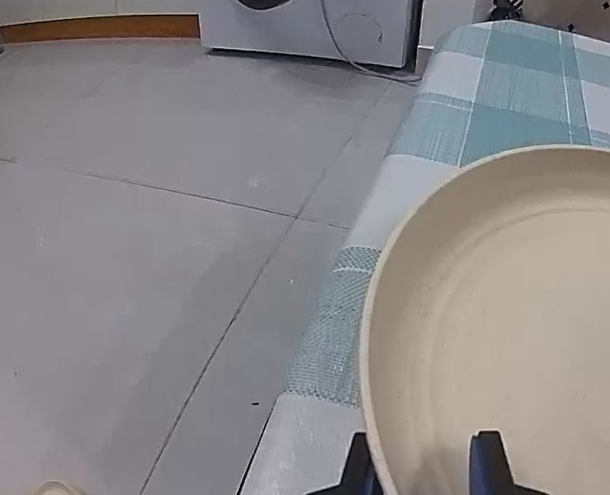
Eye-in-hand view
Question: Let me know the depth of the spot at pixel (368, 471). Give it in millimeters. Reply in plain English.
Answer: In camera coordinates, the spot at pixel (368, 471) has a depth of 100 millimeters.

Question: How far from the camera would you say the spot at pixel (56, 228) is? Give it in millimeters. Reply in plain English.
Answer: The spot at pixel (56, 228) sits 1005 millimeters from the camera.

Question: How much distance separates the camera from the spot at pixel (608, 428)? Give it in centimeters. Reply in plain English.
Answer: The z-distance from the camera to the spot at pixel (608, 428) is 13.3 centimeters.

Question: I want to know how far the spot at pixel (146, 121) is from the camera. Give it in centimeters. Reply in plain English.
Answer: Looking through the camera, the spot at pixel (146, 121) is about 127.1 centimeters away.

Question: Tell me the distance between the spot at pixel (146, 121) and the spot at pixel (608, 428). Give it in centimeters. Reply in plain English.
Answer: The Euclidean distance from the spot at pixel (146, 121) to the spot at pixel (608, 428) measures 129.5 centimeters.

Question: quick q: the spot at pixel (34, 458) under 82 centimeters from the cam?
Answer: Yes

